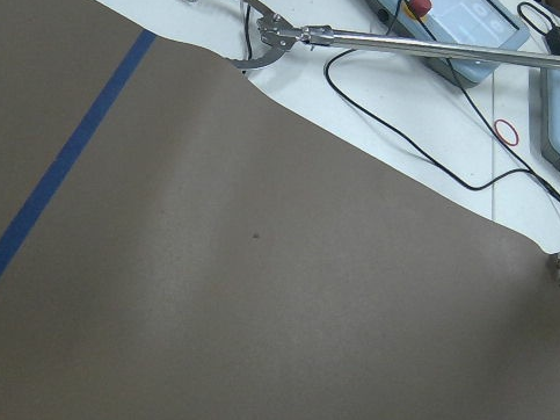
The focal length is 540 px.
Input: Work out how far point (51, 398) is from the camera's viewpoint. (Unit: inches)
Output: Estimated at 9.3 in.
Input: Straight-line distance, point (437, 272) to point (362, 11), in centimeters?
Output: Somewhere around 44.5 cm.
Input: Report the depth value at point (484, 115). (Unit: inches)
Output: Somewhere near 28.7 in.
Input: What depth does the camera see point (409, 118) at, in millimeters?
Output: Roughly 653 mm from the viewpoint.
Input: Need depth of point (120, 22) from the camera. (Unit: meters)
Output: Estimated at 0.369 m.
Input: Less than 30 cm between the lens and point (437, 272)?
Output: no
